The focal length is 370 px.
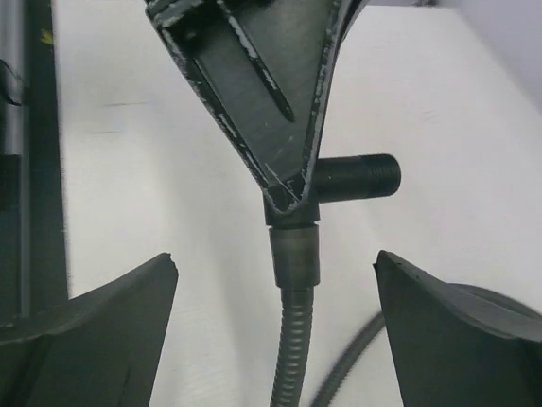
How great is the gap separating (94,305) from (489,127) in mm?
608

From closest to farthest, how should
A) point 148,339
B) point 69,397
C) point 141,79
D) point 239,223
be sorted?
point 69,397 < point 148,339 < point 239,223 < point 141,79

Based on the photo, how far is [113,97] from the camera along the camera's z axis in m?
0.44

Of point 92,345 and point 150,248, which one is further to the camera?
point 150,248

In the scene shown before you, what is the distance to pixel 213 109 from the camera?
137mm

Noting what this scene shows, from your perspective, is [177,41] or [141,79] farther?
[141,79]

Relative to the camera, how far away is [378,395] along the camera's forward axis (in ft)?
1.02

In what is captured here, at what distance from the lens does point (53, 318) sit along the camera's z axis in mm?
84

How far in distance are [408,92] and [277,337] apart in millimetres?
422

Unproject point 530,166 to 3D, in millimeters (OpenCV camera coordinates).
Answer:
(373, -54, 519)

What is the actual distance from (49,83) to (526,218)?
0.61 m

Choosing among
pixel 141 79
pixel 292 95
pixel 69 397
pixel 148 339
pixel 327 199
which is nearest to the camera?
pixel 69 397

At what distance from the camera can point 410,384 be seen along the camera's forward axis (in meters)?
0.11

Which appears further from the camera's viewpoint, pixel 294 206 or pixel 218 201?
pixel 218 201

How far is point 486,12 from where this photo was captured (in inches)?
26.41

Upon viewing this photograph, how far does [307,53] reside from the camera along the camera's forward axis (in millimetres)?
131

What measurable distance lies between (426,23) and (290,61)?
677mm

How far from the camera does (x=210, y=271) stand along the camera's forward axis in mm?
345

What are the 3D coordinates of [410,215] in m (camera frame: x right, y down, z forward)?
(0.165, 0.014, 0.429)

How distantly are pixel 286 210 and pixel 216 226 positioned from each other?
0.24 metres

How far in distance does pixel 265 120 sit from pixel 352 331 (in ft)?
0.86

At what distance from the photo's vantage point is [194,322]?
1.040 ft

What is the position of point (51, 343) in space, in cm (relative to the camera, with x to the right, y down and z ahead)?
(-4.0, 2.6, 6.7)
